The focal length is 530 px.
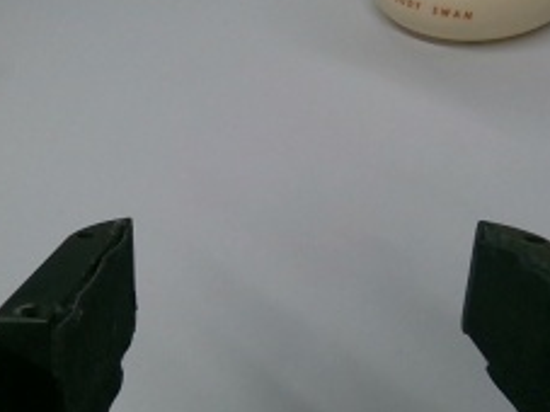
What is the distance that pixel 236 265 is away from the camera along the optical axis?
192mm

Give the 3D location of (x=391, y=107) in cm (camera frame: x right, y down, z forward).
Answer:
(5.0, -4.3, 23.3)

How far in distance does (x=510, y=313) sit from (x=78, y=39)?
30.1cm

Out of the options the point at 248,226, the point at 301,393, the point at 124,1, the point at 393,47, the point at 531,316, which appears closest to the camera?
the point at 531,316

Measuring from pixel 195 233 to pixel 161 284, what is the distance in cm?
2.4

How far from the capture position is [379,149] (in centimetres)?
21.8

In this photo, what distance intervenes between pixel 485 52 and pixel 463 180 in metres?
0.08

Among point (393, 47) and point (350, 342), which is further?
point (393, 47)

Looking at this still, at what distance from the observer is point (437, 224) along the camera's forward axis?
0.623 ft

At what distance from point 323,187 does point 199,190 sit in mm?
51

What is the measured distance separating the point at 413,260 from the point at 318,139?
7.1 centimetres

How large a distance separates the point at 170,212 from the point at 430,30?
148mm

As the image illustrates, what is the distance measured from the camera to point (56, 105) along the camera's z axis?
0.27m

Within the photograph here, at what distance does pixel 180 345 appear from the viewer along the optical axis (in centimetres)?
17.5

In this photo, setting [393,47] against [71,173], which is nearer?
[71,173]

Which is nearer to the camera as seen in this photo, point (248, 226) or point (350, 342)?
point (350, 342)

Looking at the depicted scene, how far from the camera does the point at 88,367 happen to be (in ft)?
0.24

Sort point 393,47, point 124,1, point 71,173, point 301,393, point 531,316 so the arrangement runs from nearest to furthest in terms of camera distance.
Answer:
point 531,316, point 301,393, point 71,173, point 393,47, point 124,1

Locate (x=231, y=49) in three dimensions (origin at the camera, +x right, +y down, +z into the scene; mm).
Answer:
(-23, -83, 281)

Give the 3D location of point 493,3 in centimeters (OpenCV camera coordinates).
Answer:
(9.4, -8.8, 23.3)

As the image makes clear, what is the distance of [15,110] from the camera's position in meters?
0.28

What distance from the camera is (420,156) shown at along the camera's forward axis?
212 millimetres

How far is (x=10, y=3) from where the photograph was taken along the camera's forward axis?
1.190 ft
